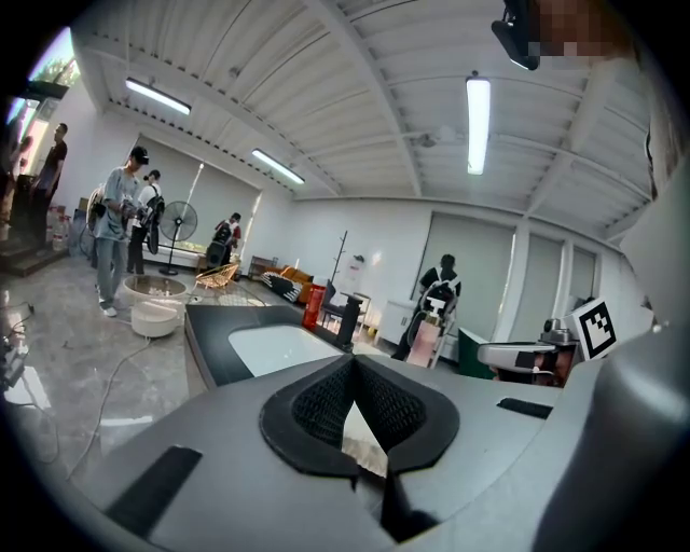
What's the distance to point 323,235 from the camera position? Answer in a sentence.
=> Relative to the camera, point 323,235 sits at a depth of 4.038 m.
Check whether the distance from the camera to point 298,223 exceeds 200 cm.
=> yes
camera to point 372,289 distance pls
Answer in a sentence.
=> Along the camera's viewing axis, point 372,289 is 3.222 m out.
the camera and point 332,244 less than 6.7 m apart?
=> yes
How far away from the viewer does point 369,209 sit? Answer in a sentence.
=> Point 369,209 sits 3.550 m from the camera.
